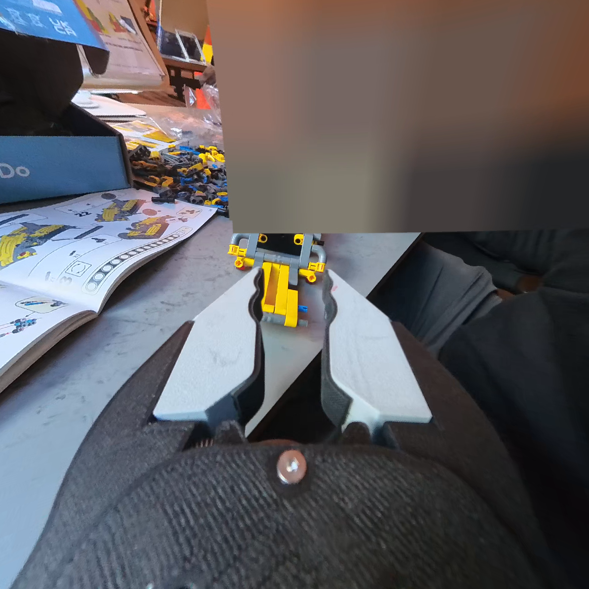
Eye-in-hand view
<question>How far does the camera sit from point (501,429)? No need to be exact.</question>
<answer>The camera is 18 centimeters from point (501,429).</answer>
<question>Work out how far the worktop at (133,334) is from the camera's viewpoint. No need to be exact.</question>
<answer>Maybe 16 centimeters.</answer>
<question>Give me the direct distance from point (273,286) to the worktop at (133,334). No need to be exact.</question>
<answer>About 10 centimeters.</answer>
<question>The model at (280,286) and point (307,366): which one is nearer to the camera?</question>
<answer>It's point (307,366).</answer>
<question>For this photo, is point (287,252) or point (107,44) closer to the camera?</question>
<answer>Looks like point (287,252).</answer>
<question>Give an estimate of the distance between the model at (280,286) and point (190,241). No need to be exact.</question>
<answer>It comes to 11 centimeters.</answer>
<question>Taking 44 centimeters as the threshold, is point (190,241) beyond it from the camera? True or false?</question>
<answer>false</answer>
